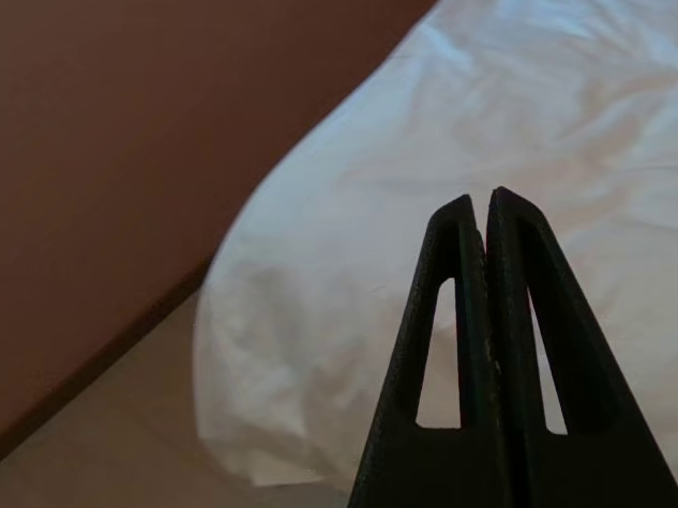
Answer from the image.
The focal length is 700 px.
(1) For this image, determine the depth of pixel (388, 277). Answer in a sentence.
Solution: Pixel (388, 277) has a depth from the camera of 0.53 meters.
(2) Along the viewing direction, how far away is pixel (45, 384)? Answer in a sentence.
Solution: The estimated depth of pixel (45, 384) from the camera is 1.48 meters.
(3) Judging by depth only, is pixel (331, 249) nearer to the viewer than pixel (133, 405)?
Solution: Yes
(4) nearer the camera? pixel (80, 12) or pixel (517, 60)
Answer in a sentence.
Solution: When pixel (80, 12) and pixel (517, 60) are compared by distance to the camera, the closer is pixel (517, 60).
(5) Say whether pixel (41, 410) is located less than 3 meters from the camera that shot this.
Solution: Yes
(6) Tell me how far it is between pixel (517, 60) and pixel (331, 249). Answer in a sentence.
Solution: Pixel (517, 60) and pixel (331, 249) sit about 0.29 meters from each other.
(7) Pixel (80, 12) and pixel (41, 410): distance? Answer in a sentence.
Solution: From pixel (80, 12) to pixel (41, 410) it is 0.79 meters.
